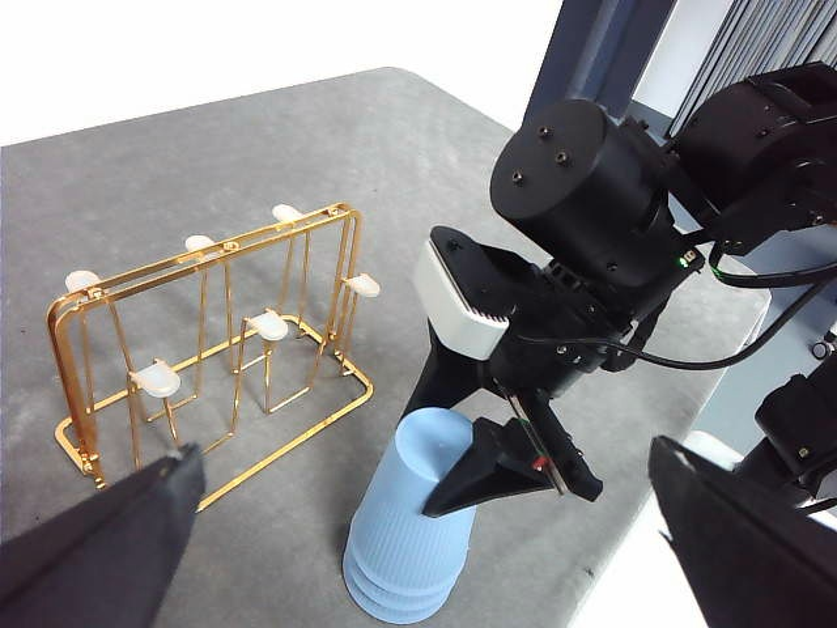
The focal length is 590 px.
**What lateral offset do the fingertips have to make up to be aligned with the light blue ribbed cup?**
1.5 cm to the left

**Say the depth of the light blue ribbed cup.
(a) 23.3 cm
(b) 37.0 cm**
b

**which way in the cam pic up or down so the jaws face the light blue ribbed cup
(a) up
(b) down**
b

